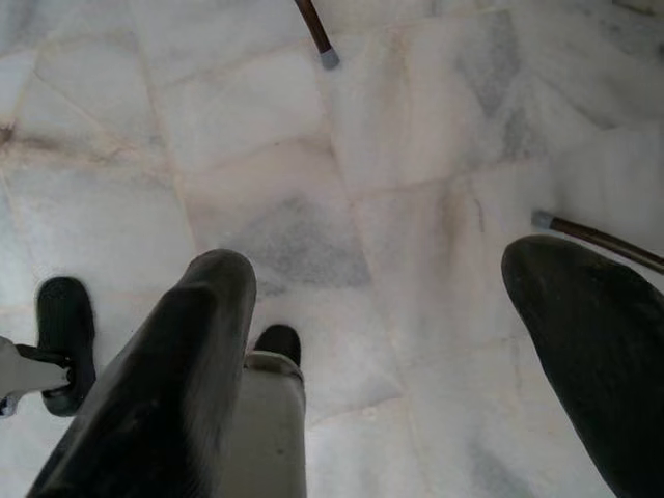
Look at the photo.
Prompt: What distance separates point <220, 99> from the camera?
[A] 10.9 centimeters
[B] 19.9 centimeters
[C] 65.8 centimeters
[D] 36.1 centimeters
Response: C

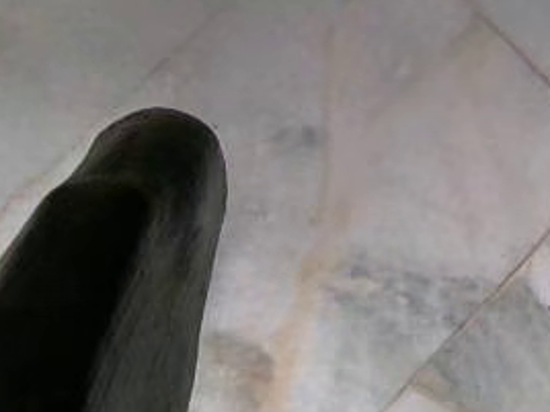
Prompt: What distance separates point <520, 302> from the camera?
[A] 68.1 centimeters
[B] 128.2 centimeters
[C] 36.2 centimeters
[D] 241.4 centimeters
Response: A

